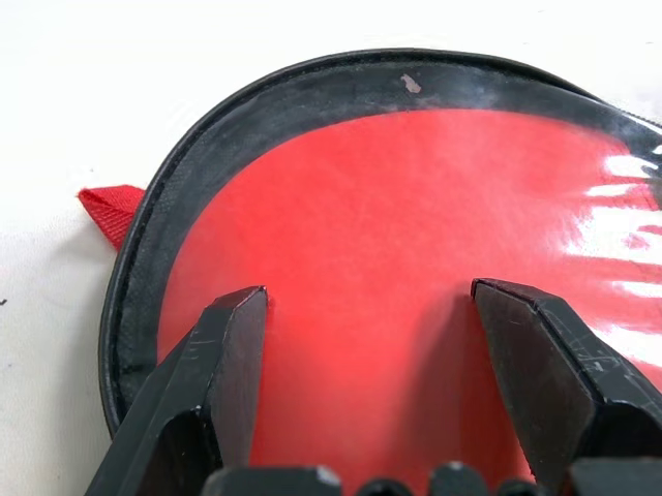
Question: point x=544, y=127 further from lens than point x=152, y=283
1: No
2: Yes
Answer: 2: Yes

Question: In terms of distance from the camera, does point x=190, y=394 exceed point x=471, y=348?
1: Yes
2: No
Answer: 2: No

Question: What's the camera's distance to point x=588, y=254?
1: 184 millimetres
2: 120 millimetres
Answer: 2: 120 millimetres

